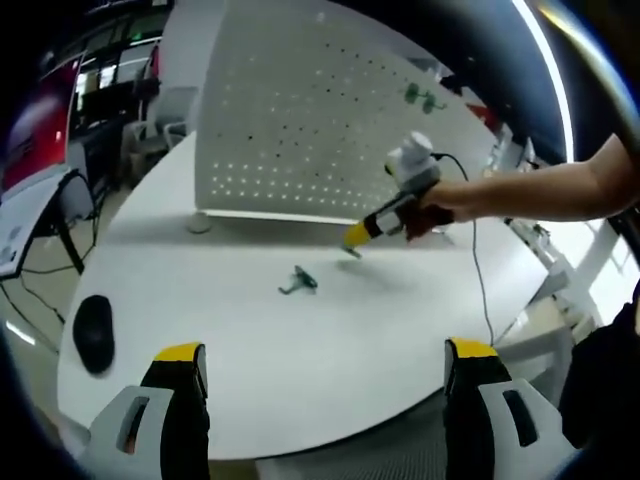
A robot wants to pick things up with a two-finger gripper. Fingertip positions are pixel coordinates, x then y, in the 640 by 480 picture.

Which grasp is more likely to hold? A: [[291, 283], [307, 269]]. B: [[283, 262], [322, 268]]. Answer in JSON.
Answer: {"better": "A", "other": "misses"}

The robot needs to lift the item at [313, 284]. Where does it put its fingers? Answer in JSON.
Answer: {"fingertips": [[283, 276], [324, 281]]}

